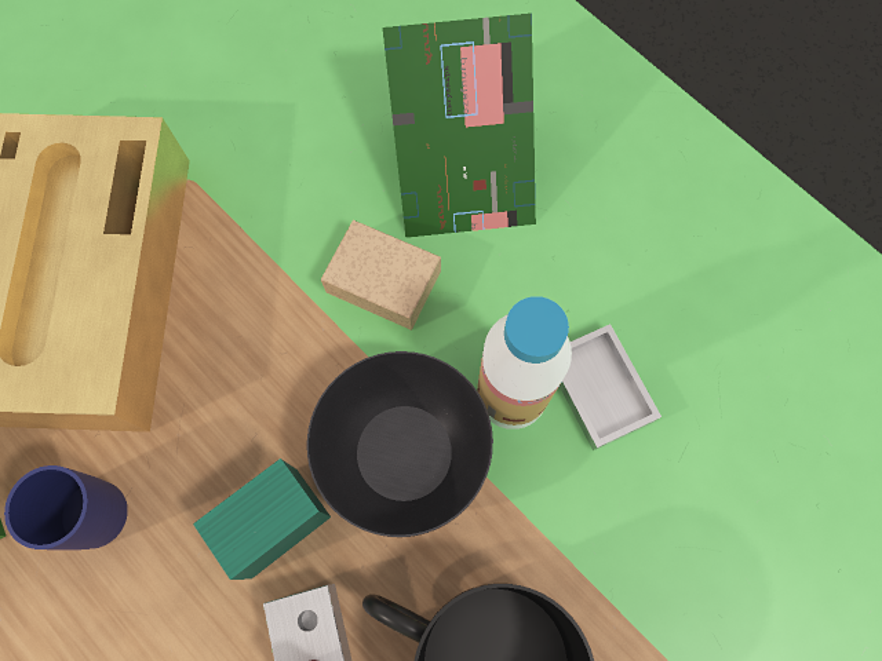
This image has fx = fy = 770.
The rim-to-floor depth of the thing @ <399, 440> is 5 centimeters.
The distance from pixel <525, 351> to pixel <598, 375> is 16 centimeters.
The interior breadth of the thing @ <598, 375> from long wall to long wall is 4 centimeters.
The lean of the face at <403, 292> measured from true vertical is 90 degrees.
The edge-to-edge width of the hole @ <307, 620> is 1 centimeter.
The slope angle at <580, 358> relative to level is 0 degrees.
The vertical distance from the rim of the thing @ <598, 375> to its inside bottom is 1 centimeter.
